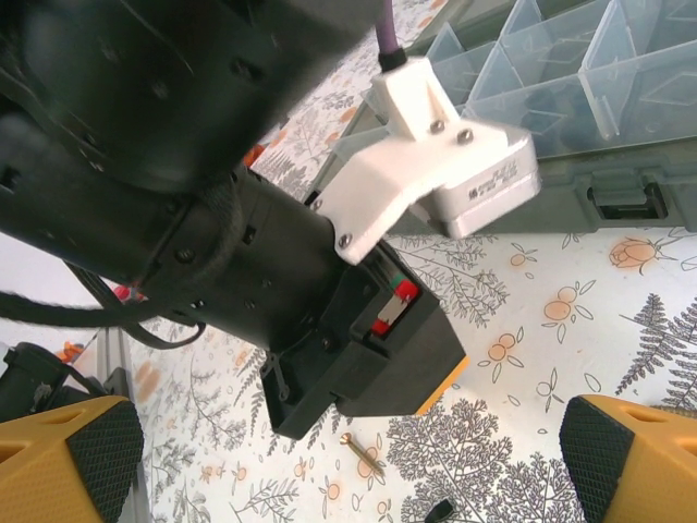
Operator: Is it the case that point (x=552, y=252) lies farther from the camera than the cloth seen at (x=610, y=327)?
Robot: yep
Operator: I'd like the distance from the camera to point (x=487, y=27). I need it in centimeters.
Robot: 35.2 cm
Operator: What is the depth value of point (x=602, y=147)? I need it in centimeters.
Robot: 25.0 cm
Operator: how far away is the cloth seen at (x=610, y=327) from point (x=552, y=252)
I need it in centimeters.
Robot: 5.6 cm
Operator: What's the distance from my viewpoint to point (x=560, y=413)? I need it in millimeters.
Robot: 189 mm
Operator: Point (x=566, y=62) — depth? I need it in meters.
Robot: 0.284 m
